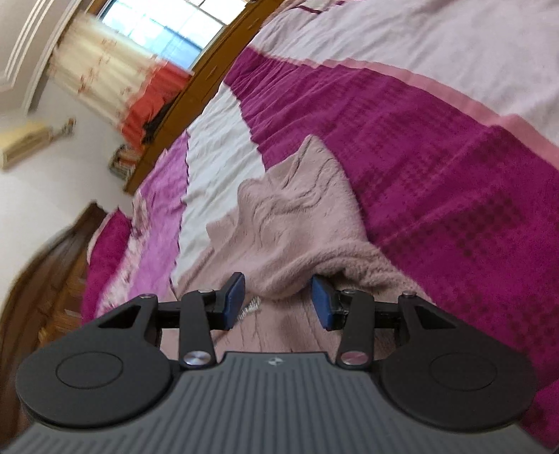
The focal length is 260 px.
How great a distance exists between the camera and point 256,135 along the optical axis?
45.0cm

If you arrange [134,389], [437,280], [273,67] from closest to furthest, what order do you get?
1. [134,389]
2. [437,280]
3. [273,67]

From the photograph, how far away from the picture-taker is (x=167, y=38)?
7.108ft

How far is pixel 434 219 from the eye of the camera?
0.130m

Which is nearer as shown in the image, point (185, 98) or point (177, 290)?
point (177, 290)

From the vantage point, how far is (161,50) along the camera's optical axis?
223.0 centimetres

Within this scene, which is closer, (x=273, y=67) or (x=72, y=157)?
(x=273, y=67)

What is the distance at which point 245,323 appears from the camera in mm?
217

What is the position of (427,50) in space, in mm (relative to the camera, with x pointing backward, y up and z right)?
(-181, 166, 142)

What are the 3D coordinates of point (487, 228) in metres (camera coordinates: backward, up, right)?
(-0.103, -0.002, 0.104)

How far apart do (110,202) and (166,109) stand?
106.3 cm

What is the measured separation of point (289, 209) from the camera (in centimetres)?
22.5

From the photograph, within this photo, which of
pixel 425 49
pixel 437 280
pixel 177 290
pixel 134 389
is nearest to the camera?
pixel 134 389

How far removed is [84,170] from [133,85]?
102.5 centimetres

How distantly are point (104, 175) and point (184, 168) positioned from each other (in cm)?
219.8

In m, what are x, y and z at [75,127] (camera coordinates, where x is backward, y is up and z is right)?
(-2.289, 1.147, -2.426)

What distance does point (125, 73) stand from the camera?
2025 millimetres

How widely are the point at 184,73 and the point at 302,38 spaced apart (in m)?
2.181

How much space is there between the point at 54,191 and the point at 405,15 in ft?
8.526

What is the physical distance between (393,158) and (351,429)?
18.0cm

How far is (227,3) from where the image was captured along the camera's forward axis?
82.53 inches

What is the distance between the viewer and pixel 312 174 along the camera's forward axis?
0.243 metres

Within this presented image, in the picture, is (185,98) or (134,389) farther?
(185,98)
